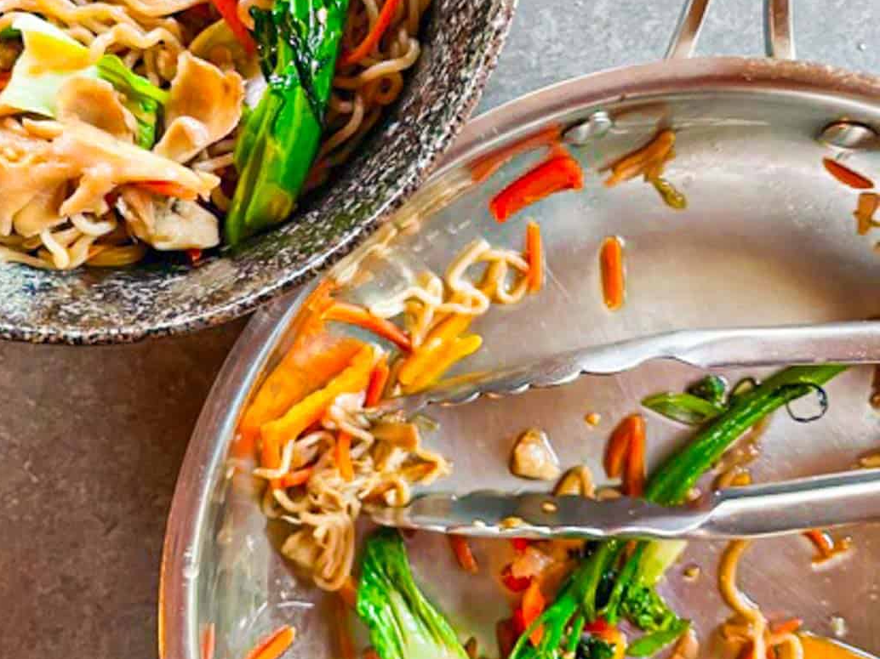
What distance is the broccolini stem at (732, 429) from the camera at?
60.8cm

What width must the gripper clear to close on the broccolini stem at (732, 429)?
0.9cm

